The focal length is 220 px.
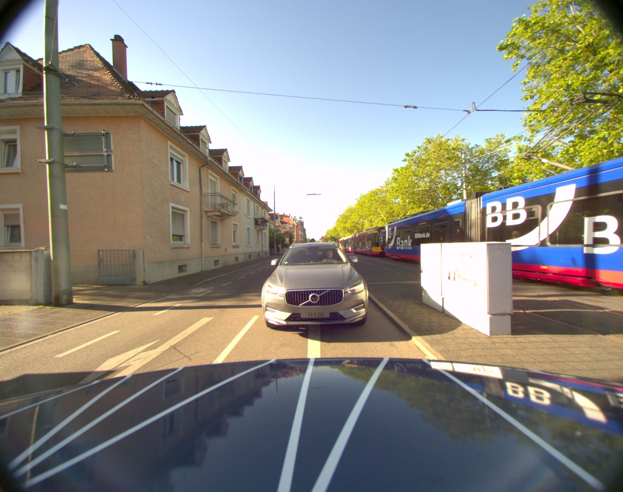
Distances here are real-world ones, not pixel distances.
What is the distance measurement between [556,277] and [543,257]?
24.2 inches

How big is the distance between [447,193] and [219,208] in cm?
2816

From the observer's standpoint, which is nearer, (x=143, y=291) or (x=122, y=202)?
(x=143, y=291)

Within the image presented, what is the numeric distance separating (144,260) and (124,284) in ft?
3.86

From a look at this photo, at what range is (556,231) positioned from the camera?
19.8ft

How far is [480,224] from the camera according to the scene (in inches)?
344

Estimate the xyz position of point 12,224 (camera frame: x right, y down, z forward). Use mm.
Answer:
(-12945, -1016, 9445)

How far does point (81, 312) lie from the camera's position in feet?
19.5

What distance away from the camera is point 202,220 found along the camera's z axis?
46.9 ft

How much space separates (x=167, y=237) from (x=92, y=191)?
3.19 m

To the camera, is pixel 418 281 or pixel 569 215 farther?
pixel 418 281

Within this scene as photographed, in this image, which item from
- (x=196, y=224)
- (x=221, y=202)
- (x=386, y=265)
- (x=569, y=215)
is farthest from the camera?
(x=386, y=265)

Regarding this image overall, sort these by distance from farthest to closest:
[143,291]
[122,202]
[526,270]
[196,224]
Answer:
[196,224] → [122,202] → [143,291] → [526,270]

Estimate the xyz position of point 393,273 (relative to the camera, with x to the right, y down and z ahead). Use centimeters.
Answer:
(419, 132, 1134)

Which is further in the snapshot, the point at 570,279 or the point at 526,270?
the point at 526,270

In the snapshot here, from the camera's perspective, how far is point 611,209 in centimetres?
675

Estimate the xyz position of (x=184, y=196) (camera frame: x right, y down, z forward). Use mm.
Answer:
(-7208, -2951, 12349)

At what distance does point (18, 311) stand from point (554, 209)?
48.8 feet

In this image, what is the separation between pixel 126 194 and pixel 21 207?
4.47 m

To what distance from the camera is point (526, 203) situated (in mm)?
6946

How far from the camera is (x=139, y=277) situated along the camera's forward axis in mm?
9078

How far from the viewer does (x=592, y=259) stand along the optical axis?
5401 mm

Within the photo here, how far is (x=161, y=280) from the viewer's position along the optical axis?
10.3 metres
